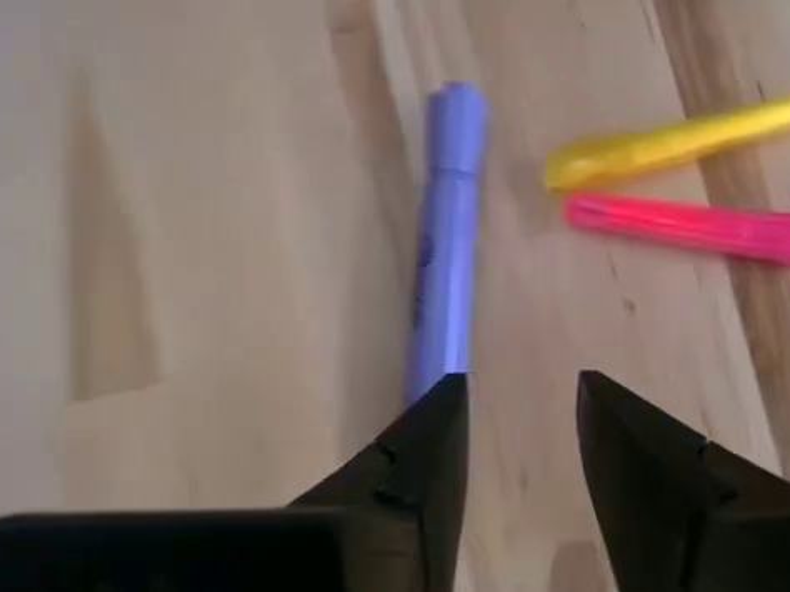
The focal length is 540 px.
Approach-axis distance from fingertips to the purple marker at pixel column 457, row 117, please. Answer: 7.2 cm
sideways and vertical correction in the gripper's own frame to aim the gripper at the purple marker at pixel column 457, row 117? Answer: left: 1.6 cm, up: 5.0 cm
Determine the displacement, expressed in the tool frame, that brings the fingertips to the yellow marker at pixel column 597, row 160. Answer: right: 2.5 cm, up: 3.8 cm, forward: 6.7 cm
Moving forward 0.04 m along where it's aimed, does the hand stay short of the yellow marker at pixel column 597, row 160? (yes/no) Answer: yes
